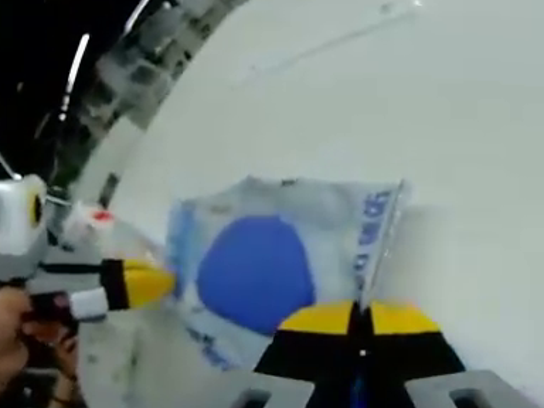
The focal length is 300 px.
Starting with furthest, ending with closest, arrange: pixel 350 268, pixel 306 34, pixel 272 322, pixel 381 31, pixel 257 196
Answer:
pixel 306 34, pixel 381 31, pixel 257 196, pixel 272 322, pixel 350 268

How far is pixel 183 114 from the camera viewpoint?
56.4 centimetres

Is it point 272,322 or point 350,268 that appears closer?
point 350,268

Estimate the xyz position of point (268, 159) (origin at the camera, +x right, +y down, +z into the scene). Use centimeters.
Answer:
(-0.3, -3.9, 26.1)

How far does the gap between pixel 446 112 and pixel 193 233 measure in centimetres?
22.2

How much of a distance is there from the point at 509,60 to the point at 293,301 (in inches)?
7.86

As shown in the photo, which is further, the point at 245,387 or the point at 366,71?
the point at 366,71

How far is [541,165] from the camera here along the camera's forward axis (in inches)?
3.85

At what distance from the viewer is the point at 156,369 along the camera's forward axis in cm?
25.4

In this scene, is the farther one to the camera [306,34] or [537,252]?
[306,34]

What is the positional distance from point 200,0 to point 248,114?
3257 millimetres

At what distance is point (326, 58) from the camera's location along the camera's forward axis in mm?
280

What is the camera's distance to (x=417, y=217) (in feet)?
0.459

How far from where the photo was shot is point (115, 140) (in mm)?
1952

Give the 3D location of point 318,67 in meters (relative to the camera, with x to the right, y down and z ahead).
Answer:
(0.042, -0.140, 0.283)

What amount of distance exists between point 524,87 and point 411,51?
0.341ft

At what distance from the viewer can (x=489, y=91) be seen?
0.134 metres

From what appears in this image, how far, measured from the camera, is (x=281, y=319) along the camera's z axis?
0.159 meters

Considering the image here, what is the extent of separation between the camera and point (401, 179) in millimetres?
156

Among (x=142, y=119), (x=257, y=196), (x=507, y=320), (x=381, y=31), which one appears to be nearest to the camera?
(x=507, y=320)

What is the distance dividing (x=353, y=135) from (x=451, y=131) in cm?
7.2

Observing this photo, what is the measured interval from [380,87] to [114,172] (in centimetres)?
212.5

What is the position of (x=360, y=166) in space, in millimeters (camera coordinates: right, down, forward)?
(56, -24, 183)
